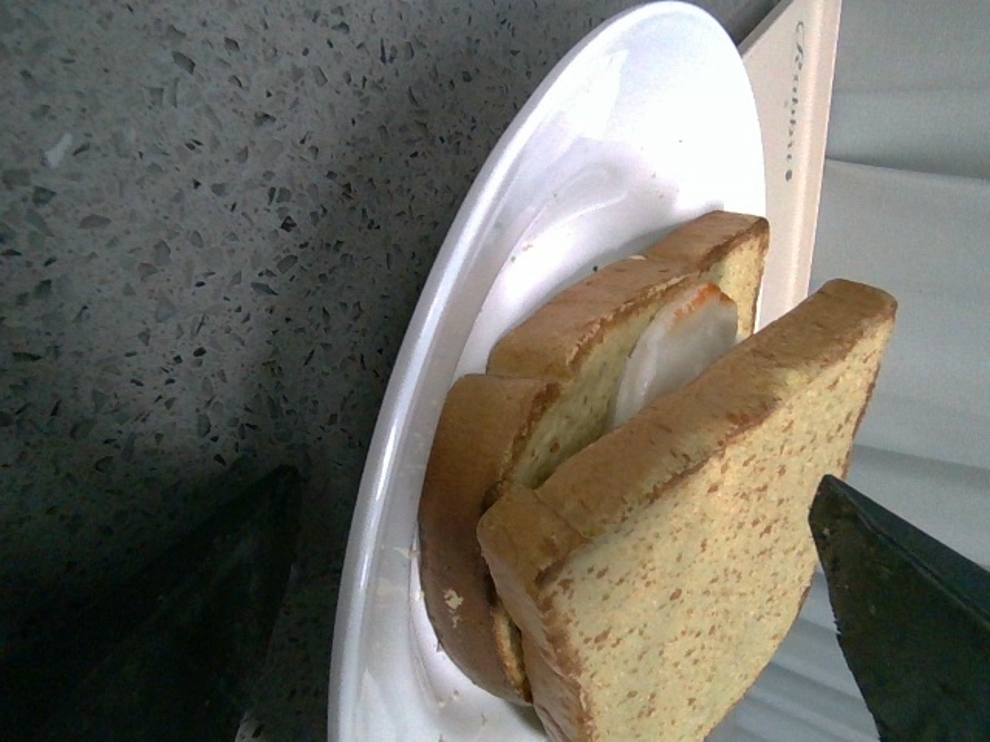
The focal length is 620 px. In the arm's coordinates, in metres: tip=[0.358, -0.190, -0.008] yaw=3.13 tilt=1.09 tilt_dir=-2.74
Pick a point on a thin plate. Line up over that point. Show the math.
Thin plate: pixel (638, 138)
Where the gripper would land: (546, 509)
Error right in the picture ≈ 0.056 m
Error up in the picture ≈ 0.071 m
Picture right, in the arm's axes = (cos(yaw), sin(yaw)) = (cos(3.13), sin(3.13)) = (-1.000, 0.012)
Picture up, in the arm's axes = (-sin(yaw), cos(yaw)) = (-0.012, -1.000)
Move = error right × picture right + error up × picture up = 0.056 × (-1.000, 0.012) + 0.071 × (-0.012, -1.000) = (-0.057, -0.070) m
Goal = tip + move = (0.358, -0.190) + (-0.057, -0.070) = (0.301, -0.260) m
Distance to move = √((-0.057)² + (-0.070)²) = 0.090 m
Already lined up (within 0.02 m)? 0.090 ≥ 0.02, so no
